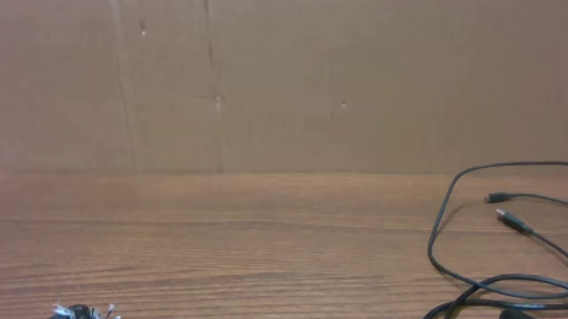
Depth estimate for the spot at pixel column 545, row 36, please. 524 mm
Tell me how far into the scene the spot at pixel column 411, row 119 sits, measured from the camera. 589 mm
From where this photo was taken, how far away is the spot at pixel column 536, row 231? 450 mm
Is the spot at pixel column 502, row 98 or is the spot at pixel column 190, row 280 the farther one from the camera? the spot at pixel column 502, row 98
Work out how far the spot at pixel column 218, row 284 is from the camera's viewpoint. 395 mm
